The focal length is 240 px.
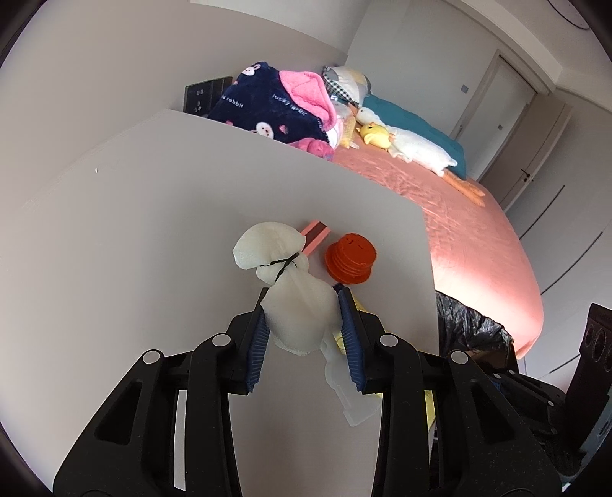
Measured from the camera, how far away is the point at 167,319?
0.136m

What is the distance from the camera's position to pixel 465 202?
126.3 centimetres

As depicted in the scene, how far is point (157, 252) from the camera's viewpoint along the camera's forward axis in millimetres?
165

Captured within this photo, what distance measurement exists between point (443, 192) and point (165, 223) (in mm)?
1429

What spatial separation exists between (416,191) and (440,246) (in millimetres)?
368

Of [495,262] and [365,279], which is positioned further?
[495,262]

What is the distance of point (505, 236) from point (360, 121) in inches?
50.10

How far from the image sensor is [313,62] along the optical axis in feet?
3.418

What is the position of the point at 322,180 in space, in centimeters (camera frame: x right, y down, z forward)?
(2.0, -8.4, 30.5)

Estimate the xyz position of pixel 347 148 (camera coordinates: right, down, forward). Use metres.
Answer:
(0.201, -0.480, 1.117)

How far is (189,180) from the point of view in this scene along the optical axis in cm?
23.0

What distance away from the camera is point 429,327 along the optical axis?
0.666 ft

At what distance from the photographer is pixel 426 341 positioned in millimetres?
191

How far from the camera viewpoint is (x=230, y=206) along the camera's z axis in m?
0.224

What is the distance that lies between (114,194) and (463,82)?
3.197 m

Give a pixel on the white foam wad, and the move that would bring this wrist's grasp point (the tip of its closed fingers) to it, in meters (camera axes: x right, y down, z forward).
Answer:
[297, 306], offset (-0.004, -0.008, -0.031)

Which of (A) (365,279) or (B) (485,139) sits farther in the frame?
(B) (485,139)

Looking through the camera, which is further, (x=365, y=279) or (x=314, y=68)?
(x=314, y=68)
